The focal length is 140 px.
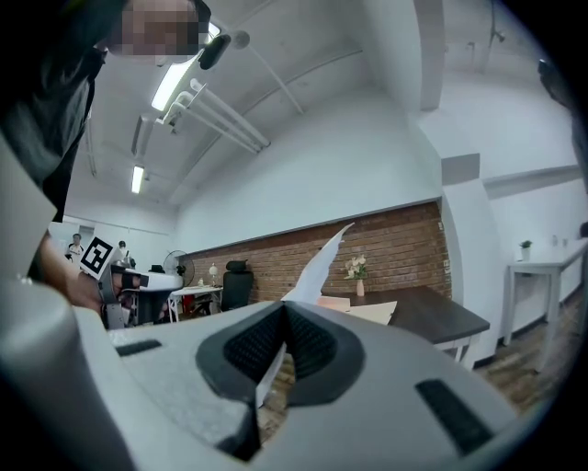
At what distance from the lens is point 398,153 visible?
37.16 inches

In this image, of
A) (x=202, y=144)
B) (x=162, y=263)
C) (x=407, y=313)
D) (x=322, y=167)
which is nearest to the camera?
(x=407, y=313)

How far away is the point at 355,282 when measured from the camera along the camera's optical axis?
115.3 centimetres

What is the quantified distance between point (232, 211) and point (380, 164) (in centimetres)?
199.7

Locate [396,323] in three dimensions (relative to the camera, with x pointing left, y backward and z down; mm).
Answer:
(-481, -459, 391)

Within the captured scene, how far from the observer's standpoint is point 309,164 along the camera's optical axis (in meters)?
1.437

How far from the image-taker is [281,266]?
1.609 m

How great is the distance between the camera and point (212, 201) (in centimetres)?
250.6

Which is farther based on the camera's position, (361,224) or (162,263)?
(162,263)

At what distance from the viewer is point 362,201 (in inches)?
43.09

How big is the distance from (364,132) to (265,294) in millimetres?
2166

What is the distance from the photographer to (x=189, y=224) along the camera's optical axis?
10.094 feet

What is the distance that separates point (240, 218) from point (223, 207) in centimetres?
56.4

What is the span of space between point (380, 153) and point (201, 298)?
2665 millimetres

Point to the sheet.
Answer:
(316,267)

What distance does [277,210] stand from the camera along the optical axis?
1.589 metres

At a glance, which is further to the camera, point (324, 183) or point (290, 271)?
point (290, 271)

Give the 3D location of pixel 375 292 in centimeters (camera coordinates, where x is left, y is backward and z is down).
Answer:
(-72.7, -99.0, 48.1)
